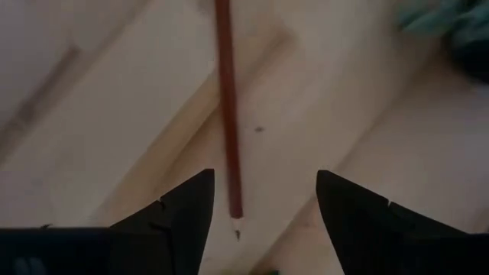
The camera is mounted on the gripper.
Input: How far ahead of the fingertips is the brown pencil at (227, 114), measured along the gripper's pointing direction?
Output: Approximately 3.1 centimeters
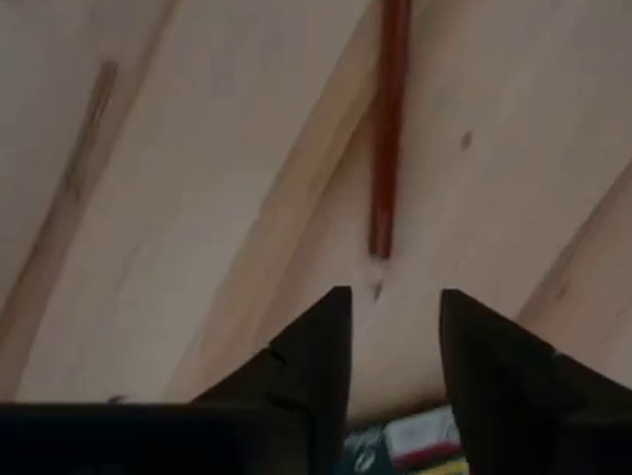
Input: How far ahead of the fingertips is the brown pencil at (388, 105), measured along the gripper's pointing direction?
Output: Approximately 4.6 centimeters
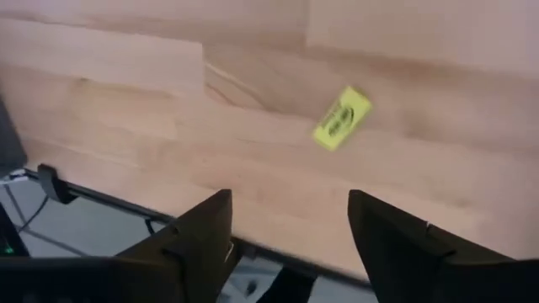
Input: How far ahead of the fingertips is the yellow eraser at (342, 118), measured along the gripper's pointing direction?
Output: Approximately 9.5 centimeters
